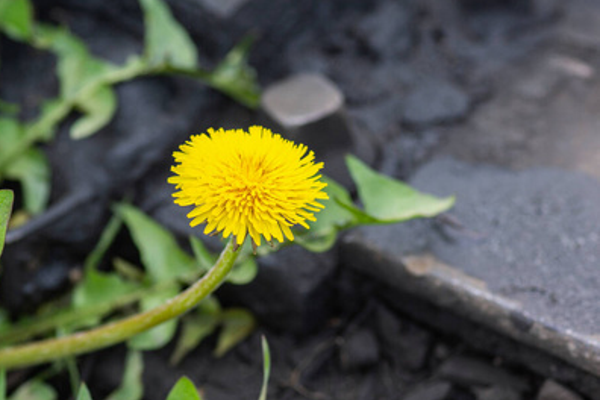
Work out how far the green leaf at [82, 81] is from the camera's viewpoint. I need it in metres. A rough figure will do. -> ~0.37 m.
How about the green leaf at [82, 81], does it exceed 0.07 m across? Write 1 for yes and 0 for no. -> 0
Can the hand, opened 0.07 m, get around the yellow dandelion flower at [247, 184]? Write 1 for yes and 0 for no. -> 1
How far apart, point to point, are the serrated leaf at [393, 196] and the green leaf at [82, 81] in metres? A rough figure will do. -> ~0.11 m.
